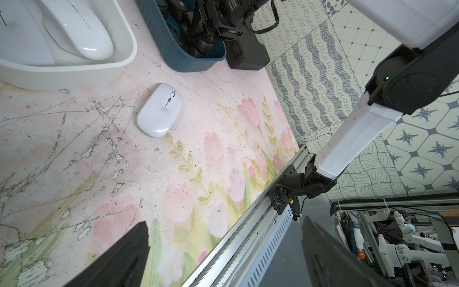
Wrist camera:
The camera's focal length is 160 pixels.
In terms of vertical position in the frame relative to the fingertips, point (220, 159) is further up.
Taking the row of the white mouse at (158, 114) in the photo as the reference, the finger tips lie below it.
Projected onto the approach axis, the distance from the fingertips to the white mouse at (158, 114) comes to 0.21 meters.
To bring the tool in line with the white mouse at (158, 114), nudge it left.
